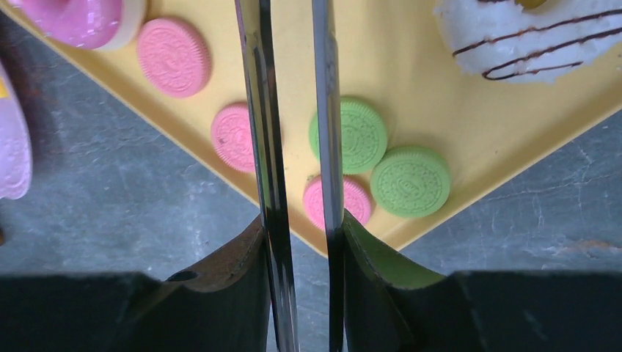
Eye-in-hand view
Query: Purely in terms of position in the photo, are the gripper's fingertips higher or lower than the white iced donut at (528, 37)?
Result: Lower.
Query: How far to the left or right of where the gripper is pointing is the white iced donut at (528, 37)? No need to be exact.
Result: Right 81 mm.
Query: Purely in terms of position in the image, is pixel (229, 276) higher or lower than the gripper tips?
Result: Lower.
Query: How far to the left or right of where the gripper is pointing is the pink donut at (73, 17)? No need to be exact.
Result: Left 115 mm.
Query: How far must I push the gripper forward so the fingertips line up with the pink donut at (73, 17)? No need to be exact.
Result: 81 mm.
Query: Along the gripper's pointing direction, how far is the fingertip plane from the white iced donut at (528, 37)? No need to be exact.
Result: 29 mm.
